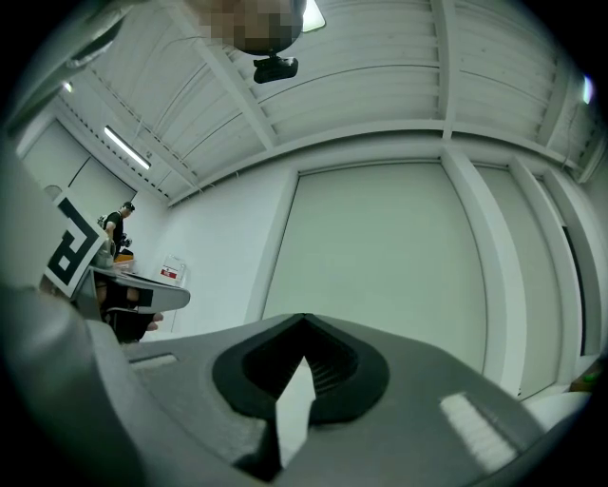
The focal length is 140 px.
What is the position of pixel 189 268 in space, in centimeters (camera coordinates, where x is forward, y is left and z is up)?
(137.3, 131.1, -28.6)

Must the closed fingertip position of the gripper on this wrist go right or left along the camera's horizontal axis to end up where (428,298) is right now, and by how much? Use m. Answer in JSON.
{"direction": "right", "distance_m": 0.724}

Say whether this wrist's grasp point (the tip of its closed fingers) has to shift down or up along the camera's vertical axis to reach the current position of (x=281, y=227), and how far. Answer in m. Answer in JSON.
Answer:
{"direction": "up", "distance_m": 0.190}

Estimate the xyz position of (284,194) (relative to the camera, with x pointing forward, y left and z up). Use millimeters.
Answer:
(1315, 194, 462)

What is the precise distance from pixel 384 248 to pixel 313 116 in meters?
1.442

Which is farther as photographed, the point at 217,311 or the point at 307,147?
the point at 307,147

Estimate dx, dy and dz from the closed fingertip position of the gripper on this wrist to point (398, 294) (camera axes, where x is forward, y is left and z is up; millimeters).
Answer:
(627, -553, -245)

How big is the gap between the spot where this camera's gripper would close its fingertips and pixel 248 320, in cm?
97.3

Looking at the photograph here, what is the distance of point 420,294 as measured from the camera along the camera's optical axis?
0.684 m

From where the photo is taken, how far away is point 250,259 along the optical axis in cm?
106.5

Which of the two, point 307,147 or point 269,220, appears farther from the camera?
point 307,147

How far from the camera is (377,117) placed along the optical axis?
105.6 centimetres

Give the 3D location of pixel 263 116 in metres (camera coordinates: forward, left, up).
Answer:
(1.225, 0.445, 1.363)

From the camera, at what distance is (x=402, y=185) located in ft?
3.421

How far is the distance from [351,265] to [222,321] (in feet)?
3.305

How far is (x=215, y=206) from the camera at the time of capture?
1740 mm

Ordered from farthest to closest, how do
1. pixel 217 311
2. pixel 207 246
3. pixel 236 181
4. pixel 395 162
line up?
pixel 236 181 → pixel 207 246 → pixel 395 162 → pixel 217 311

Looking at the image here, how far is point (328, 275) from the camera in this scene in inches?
37.13

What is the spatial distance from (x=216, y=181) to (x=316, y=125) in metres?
1.930

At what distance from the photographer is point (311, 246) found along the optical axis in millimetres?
1090

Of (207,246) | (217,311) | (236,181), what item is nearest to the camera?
(217,311)

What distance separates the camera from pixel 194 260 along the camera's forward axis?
4.592ft

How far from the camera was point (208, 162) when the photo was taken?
187.6 cm

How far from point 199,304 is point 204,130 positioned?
6.893 feet

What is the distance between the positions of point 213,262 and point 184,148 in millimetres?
1985

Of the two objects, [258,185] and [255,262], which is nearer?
[255,262]

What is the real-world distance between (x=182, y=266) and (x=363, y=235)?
6.051ft
